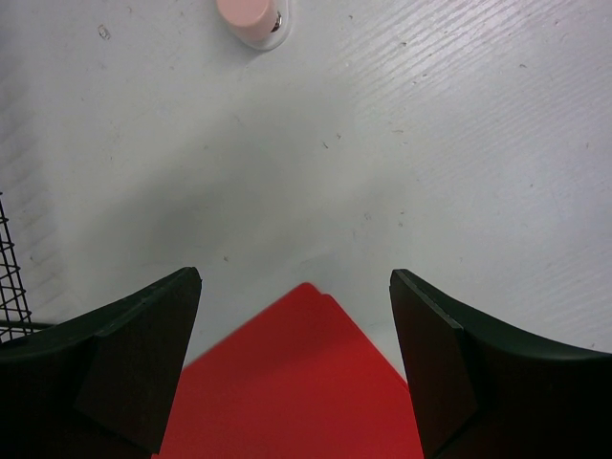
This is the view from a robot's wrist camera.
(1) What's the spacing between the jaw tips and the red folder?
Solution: 12.6 centimetres
